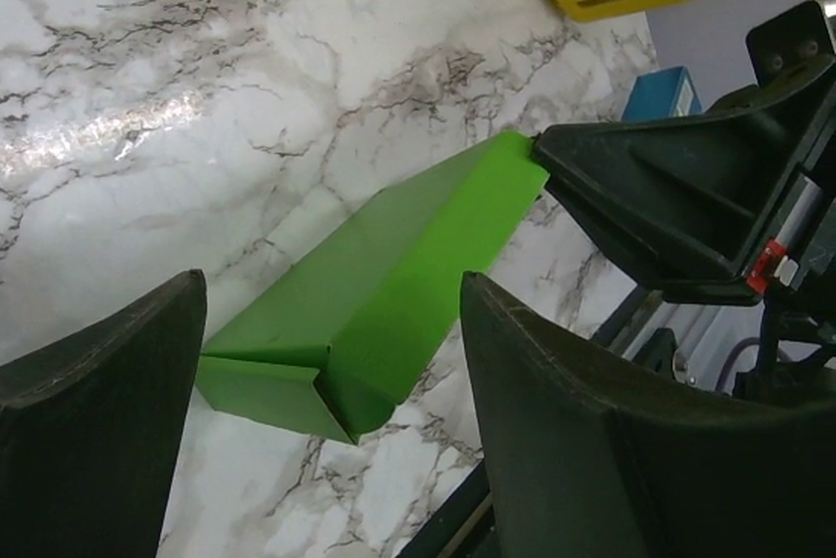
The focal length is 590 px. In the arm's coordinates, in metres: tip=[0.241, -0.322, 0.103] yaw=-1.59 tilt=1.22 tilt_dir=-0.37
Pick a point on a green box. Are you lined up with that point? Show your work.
Green box: pixel (324, 356)
Going straight down, the gripper lands at: (170, 301)
Offset right in the image ≈ 0.001 m
Offset up in the image ≈ -0.017 m
Image right, in the arm's axes = (cos(yaw), sin(yaw)) = (cos(-1.59), sin(-1.59)) = (-0.019, -1.000)
Image up, in the arm's axes = (-sin(yaw), cos(yaw)) = (1.000, -0.019)
Move = offset right · image right + offset up · image up = 0.001 · (-0.019, -1.000) + (-0.017) · (1.000, -0.019) = (-0.017, -0.001) m
Goal = tip + move = (0.241, -0.322) + (-0.017, -0.001) = (0.224, -0.323) m
Distance to move = √((-0.017)² + (-0.001)²) = 0.017 m
Lined up (within 0.02 m)? 0.017 < 0.02, so yes
